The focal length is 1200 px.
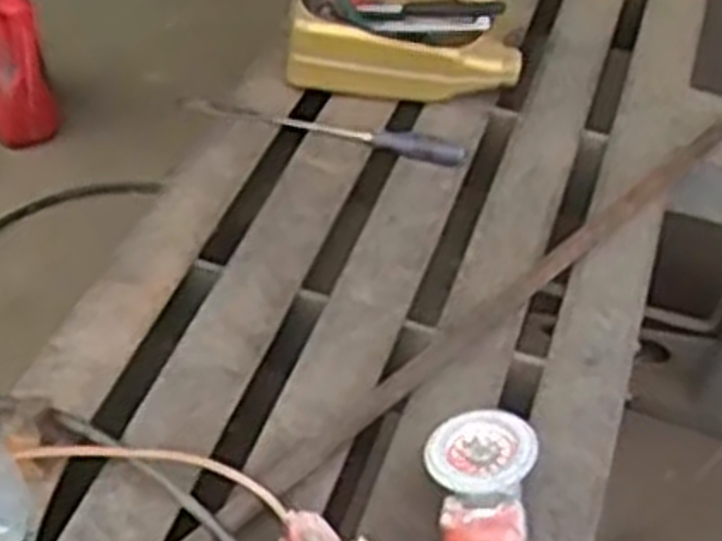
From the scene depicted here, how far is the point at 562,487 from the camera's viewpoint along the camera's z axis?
109.3cm

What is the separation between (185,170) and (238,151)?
0.071 meters

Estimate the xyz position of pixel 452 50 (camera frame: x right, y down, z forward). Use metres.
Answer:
(0.111, -0.268, 1.491)

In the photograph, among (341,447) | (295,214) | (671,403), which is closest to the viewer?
(341,447)

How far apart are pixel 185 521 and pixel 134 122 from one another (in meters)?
1.381

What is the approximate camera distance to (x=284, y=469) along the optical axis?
1055 millimetres

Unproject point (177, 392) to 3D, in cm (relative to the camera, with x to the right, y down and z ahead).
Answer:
(-16.9, 11.2, 109.0)

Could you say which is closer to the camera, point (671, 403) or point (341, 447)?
point (341, 447)

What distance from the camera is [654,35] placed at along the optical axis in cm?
167.0

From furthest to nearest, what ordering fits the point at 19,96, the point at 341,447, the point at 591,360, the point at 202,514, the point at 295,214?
the point at 19,96 → the point at 295,214 → the point at 591,360 → the point at 341,447 → the point at 202,514

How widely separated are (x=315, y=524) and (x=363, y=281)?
35.6 centimetres

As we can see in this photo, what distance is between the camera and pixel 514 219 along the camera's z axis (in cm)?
136.3

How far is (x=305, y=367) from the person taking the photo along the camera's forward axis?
1160 mm

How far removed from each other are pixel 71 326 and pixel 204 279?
0.493 ft

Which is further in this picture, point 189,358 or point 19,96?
point 19,96

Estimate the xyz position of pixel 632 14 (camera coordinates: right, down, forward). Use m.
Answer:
(0.384, -0.362, 1.746)

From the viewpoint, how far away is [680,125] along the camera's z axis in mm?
1554

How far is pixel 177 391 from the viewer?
42.93 inches

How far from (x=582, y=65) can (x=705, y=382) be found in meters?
0.581

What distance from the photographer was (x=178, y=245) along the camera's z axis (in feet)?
4.134

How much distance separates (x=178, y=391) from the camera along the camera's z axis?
1091 mm

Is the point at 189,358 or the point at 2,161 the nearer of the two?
the point at 189,358

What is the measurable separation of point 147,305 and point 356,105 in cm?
44.8
